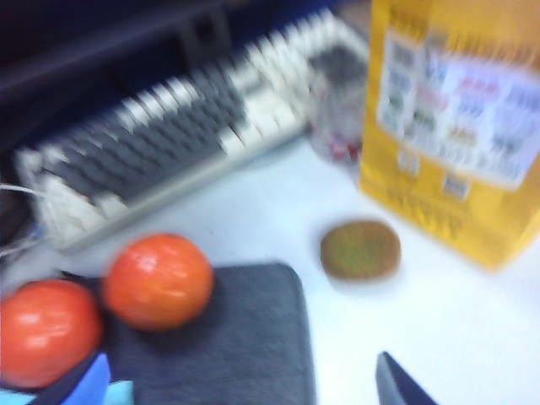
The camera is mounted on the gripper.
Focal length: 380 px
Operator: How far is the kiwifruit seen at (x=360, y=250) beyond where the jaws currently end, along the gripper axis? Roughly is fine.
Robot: Approx. 0.20 m
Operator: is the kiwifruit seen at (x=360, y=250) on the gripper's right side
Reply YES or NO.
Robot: YES
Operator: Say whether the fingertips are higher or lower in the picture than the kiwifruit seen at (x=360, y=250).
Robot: Lower
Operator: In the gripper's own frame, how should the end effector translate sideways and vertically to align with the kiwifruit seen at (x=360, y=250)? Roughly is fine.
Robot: 0.08 m to the right, 0.11 m down
